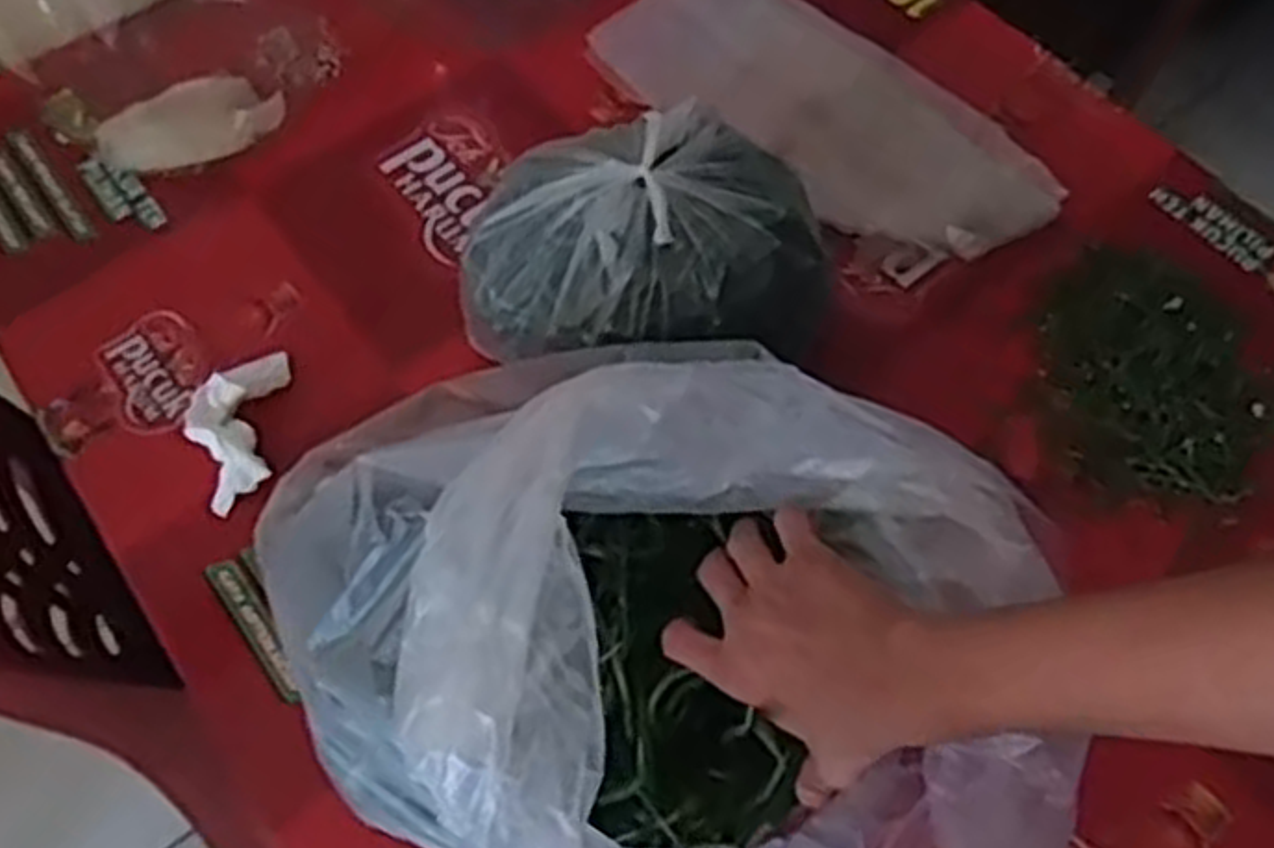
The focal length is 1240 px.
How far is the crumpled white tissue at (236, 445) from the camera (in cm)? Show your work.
Endpoints: (254, 359), (220, 518)
Actual size ~ 11.1 cm
Size in the image = sqrt((254 - 220)**2 + (518 - 359)**2) = 163 px
Depth = focal length * actual size / size in the image = 1240 * 11.1 / 163 = 84.4 cm
